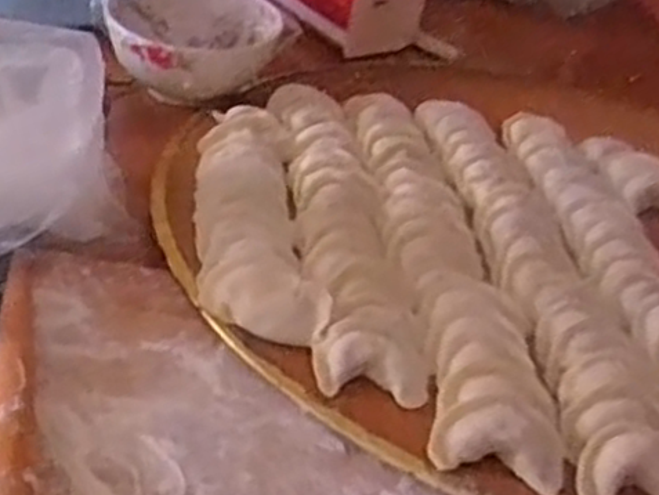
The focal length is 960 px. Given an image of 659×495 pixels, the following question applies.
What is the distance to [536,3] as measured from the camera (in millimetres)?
955

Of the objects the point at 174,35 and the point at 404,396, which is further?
the point at 174,35

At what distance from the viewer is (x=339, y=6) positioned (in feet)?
2.708

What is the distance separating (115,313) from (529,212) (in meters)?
0.282

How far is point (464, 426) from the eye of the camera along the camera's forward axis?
0.463 meters

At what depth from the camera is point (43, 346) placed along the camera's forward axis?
47.3 cm

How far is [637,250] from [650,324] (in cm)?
6.5

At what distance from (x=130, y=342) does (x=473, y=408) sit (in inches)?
6.76

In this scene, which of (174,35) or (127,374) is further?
(174,35)

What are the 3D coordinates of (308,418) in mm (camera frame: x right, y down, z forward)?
(-12, 82, 473)

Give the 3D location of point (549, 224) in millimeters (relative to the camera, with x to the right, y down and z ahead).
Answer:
(136, -15, 643)

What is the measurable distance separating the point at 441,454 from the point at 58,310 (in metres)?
0.204

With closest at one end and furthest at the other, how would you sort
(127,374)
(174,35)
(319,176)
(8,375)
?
1. (8,375)
2. (127,374)
3. (319,176)
4. (174,35)

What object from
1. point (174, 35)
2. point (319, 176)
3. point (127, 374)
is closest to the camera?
point (127, 374)

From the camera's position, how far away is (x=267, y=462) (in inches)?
17.79

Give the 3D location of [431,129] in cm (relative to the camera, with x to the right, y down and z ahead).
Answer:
(7.3, -8.9, 74.0)

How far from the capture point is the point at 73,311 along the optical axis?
0.500 metres

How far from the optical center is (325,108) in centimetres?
71.0

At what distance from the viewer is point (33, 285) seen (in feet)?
1.660

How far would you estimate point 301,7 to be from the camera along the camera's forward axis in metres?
0.862

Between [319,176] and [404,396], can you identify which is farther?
[319,176]

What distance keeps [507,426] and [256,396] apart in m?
0.117

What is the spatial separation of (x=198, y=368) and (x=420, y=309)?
12.8 cm
